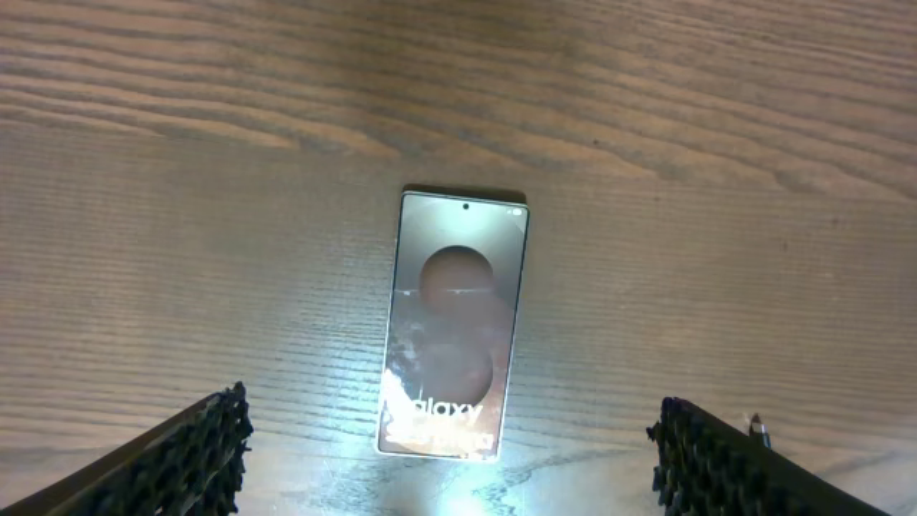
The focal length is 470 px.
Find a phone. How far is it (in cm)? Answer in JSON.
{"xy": [460, 250], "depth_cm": 28.1}
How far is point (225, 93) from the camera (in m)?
0.27
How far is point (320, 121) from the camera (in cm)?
27.3
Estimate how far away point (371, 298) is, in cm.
28.9
